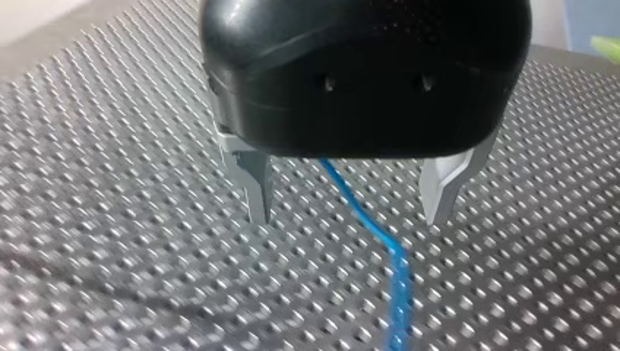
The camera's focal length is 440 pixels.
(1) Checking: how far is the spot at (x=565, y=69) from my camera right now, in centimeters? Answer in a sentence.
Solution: From where the picture was taken, the spot at (x=565, y=69) is about 57.9 centimeters away.
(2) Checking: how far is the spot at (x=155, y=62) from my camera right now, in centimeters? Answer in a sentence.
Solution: From where the picture was taken, the spot at (x=155, y=62) is about 47.8 centimeters away.
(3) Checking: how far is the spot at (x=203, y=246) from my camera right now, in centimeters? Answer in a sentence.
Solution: From where the picture was taken, the spot at (x=203, y=246) is about 29.4 centimeters away.
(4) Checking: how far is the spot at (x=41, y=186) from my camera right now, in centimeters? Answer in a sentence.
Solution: From where the picture was taken, the spot at (x=41, y=186) is about 32.0 centimeters away.
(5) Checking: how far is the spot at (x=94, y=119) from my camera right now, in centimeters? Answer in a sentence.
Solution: From where the picture was taken, the spot at (x=94, y=119) is about 38.8 centimeters away.
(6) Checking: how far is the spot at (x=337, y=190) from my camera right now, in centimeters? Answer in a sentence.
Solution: From where the picture was taken, the spot at (x=337, y=190) is about 35.2 centimeters away.
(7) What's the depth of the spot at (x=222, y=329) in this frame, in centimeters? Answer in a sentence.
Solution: The range from the camera to the spot at (x=222, y=329) is 25.0 centimeters.
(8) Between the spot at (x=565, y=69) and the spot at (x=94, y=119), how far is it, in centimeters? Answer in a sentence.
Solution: The direct distance between the spot at (x=94, y=119) and the spot at (x=565, y=69) works out to 55.9 centimeters.
